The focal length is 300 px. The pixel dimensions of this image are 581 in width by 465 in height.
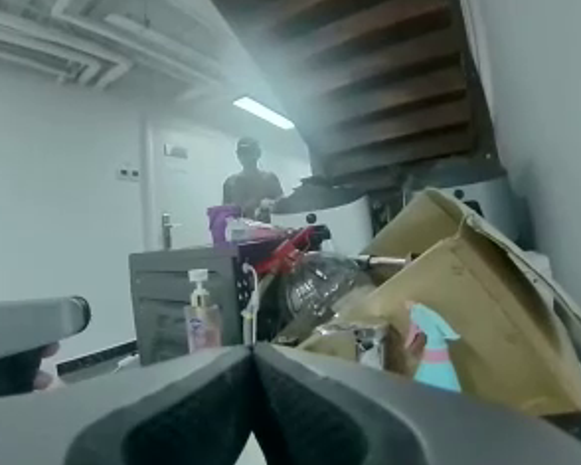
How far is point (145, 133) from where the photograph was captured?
241.2 centimetres

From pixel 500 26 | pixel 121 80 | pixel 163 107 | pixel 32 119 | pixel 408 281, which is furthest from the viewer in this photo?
pixel 163 107

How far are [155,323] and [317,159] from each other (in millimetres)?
1935

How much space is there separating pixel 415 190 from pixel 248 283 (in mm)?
974

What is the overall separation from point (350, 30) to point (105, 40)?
5.521 ft

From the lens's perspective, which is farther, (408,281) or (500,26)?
(500,26)

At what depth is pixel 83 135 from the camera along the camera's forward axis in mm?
1912

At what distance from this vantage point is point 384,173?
2.37 metres

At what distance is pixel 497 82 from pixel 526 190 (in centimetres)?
67.3

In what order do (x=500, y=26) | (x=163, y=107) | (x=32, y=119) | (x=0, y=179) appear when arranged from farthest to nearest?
(x=163, y=107), (x=32, y=119), (x=0, y=179), (x=500, y=26)

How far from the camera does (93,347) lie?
1883 millimetres

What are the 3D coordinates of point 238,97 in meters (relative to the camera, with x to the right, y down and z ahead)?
(-0.504, -1.331, 2.735)

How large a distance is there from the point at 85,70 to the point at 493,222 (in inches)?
108.09

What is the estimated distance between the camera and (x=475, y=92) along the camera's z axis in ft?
5.55

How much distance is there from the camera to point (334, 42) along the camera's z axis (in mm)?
1554

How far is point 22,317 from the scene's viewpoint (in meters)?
0.13

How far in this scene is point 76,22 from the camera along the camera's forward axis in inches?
50.49

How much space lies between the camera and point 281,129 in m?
4.03

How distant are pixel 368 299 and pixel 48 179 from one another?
7.337ft

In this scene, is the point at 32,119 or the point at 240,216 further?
the point at 32,119

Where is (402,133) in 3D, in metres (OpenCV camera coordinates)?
(0.830, -0.709, 2.072)

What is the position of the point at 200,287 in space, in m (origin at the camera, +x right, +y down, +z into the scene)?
(-0.174, 0.110, 0.564)

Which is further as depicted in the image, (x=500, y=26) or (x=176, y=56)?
(x=176, y=56)
